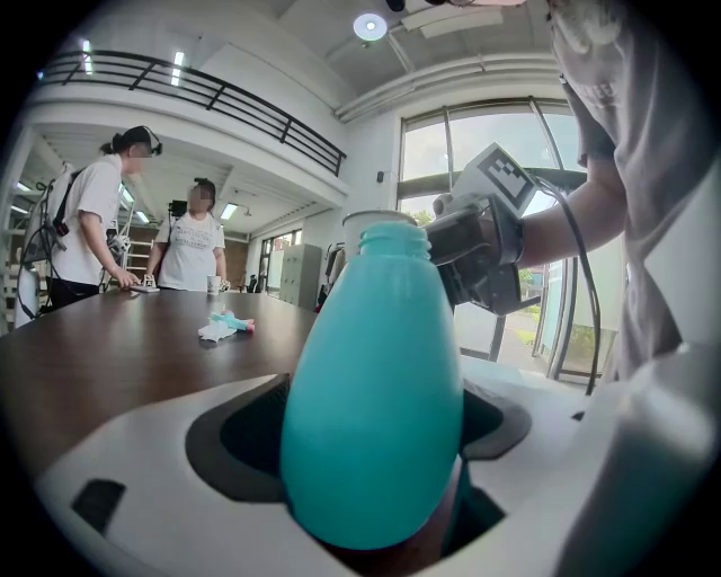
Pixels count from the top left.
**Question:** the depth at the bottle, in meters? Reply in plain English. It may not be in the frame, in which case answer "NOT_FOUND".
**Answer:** 0.06 m.

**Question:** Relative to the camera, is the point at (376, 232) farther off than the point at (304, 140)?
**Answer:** No

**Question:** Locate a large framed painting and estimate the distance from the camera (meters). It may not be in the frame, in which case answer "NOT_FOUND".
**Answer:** NOT_FOUND

